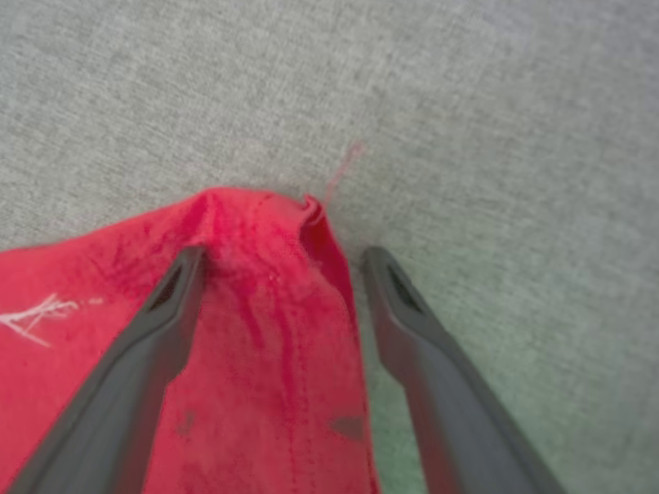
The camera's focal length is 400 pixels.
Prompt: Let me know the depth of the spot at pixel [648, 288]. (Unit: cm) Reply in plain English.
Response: 10.4 centimeters or so.

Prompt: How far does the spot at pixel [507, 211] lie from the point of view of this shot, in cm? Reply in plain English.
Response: Its depth is about 10.1 centimeters.

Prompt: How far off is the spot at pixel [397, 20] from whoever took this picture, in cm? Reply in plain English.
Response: About 10.0 centimeters from the camera.

